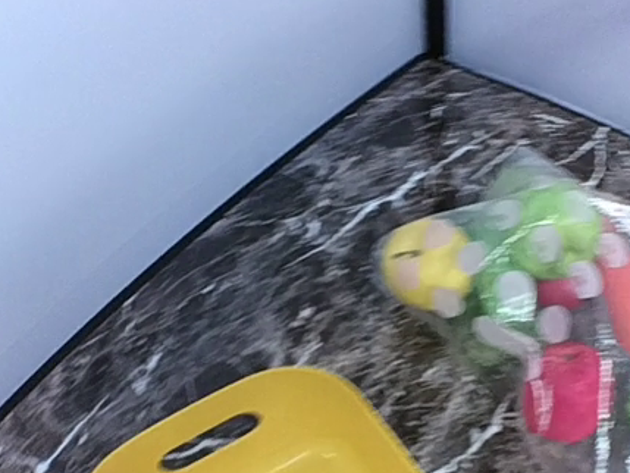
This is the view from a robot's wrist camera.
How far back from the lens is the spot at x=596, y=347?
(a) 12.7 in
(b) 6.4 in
a
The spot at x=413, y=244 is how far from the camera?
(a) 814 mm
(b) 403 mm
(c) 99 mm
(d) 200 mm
b
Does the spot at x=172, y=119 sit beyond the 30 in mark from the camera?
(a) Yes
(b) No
b
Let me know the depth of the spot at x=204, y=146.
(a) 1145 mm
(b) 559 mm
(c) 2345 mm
b
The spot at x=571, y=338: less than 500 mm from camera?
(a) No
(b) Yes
b
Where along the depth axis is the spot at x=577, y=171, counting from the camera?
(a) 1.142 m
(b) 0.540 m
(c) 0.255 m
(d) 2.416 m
b
